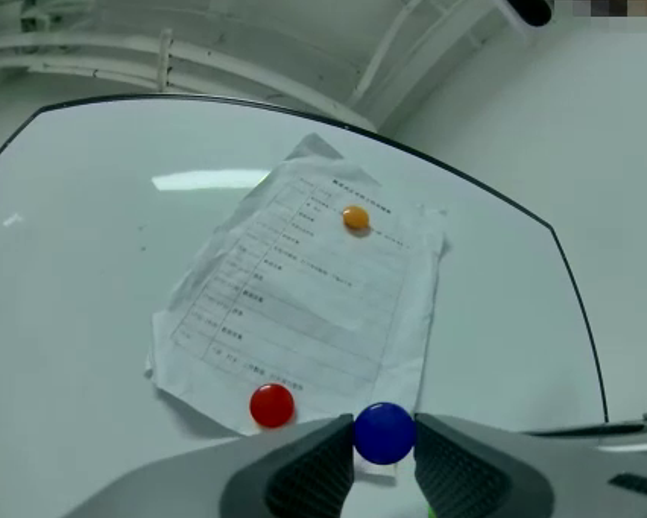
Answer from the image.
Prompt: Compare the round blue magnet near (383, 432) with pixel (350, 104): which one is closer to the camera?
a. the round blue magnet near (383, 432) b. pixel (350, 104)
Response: a

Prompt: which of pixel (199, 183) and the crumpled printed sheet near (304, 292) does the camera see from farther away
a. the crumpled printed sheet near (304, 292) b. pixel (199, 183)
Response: b

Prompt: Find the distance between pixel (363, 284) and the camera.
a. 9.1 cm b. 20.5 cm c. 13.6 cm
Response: b

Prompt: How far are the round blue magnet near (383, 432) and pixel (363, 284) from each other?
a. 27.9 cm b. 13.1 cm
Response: b

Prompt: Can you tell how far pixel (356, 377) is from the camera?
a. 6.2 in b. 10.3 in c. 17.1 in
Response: a

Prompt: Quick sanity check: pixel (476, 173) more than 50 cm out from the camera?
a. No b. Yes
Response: b

